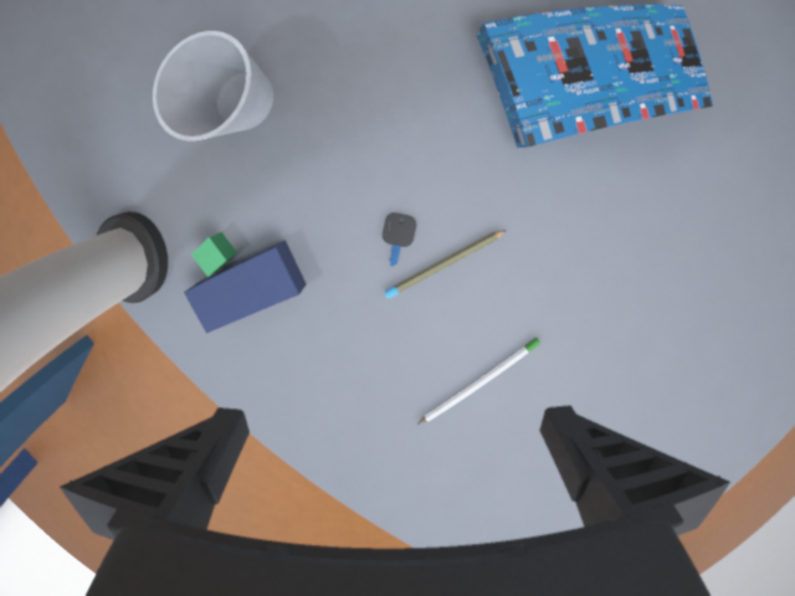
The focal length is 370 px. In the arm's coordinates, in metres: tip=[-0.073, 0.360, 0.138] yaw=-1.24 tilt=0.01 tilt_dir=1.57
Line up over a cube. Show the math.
Cube: at (214, 253)
Spot straight below the gripper: (397, 241)
Offset right in the picture ≈ -0.151 m
Offset up in the picture ≈ -0.001 m
Picture right, in the arm's axes = (cos(yaw), sin(yaw)) = (cos(-1.24), sin(-1.24)) = (0.325, -0.946)
Picture up, in the arm's axes = (-sin(yaw), cos(yaw)) = (0.946, 0.325)
Move = offset right × picture right + offset up × picture up = -0.151 × (0.325, -0.946) + (-0.001) × (0.946, 0.325) = (-0.050, 0.143) m
Goal = tip + move = (-0.073, 0.360) + (-0.050, 0.143) = (-0.123, 0.503) m
Length of the move = √((-0.050)² + 0.143²) = 0.151 m
Already lined up (within 0.02 m)? 0.151 ≥ 0.02, so no
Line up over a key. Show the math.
Key: at (398, 234)
Spot straight below the gripper: (397, 241)
Offset right in the picture ≈ 0.001 m
Offset up in the picture ≈ 0.006 m
Picture right, in the arm's axes = (cos(yaw), sin(yaw)) = (cos(-1.24), sin(-1.24)) = (0.325, -0.946)
Picture up, in the arm's axes = (-sin(yaw), cos(yaw)) = (0.946, 0.325)
Move = offset right × picture right + offset up × picture up = 0.001 × (0.325, -0.946) + 0.006 × (0.946, 0.325) = (0.006, 0.001) m
Goal = tip + move = (-0.073, 0.360) + (0.006, 0.001) = (-0.067, 0.361) m
Length of the move = √(0.006² + 0.001²) = 0.006 m
Already lined up (within 0.02 m)? 0.006 < 0.02, so yes
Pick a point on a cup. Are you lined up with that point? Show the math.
Cup: at (210, 88)
Spot straight below the gripper: (397, 241)
Offset right in the picture ≈ -0.149 m
Offset up in the picture ≈ 0.137 m
Picture right, in the arm's axes = (cos(yaw), sin(yaw)) = (cos(-1.24), sin(-1.24)) = (0.325, -0.946)
Picture up, in the arm's axes = (-sin(yaw), cos(yaw)) = (0.946, 0.325)
Move = offset right × picture right + offset up × picture up = -0.149 × (0.325, -0.946) + 0.137 × (0.946, 0.325) = (0.081, 0.185) m
Goal = tip + move = (-0.073, 0.360) + (0.081, 0.185) = (0.008, 0.545) m
Length of the move = √(0.081² + 0.185²) = 0.202 m
Lined up (within 0.02 m)? 0.202 ≥ 0.02, so no
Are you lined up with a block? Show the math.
Block: at (246, 287)
Spot straight below the gripper: (397, 241)
Offset right in the picture ≈ -0.124 m
Offset up in the picture ≈ -0.031 m
Picture right, in the arm's axes = (cos(yaw), sin(yaw)) = (cos(-1.24), sin(-1.24)) = (0.325, -0.946)
Picture up, in the arm's axes = (-sin(yaw), cos(yaw)) = (0.946, 0.325)
Move = offset right × picture right + offset up × picture up = -0.124 × (0.325, -0.946) + (-0.031) × (0.946, 0.325) = (-0.070, 0.107) m
Goal = tip + move = (-0.073, 0.360) + (-0.070, 0.107) = (-0.143, 0.467) m
Length of the move = √((-0.070)² + 0.107²) = 0.128 m
Lined up (within 0.02 m)? 0.128 ≥ 0.02, so no
